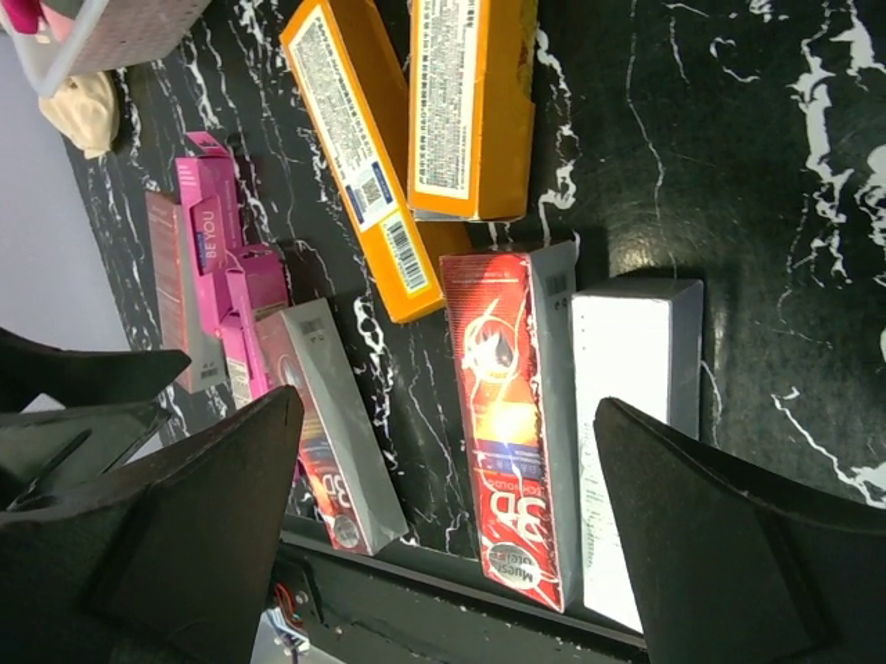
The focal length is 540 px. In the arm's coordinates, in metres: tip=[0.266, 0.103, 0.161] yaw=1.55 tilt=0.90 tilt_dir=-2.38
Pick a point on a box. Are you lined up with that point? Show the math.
Box: pixel (508, 293)
Going straight down, the gripper lands at: (617, 328)
Error right in the picture ≈ -0.053 m
Error up in the picture ≈ 0.008 m
Picture right, in the arm's axes = (cos(yaw), sin(yaw)) = (cos(1.55), sin(1.55)) = (0.021, 1.000)
Picture up, in the arm's axes = (-sin(yaw), cos(yaw)) = (-1.000, 0.021)
Move = error right × picture right + error up × picture up = -0.053 × (0.021, 1.000) + 0.008 × (-1.000, 0.021) = (-0.009, -0.053) m
Goal = tip + move = (0.266, 0.103) + (-0.009, -0.053) = (0.257, 0.050) m
Length of the move = √((-0.009)² + (-0.053)²) = 0.054 m
Lined up (within 0.02 m)? 0.054 ≥ 0.02, so no
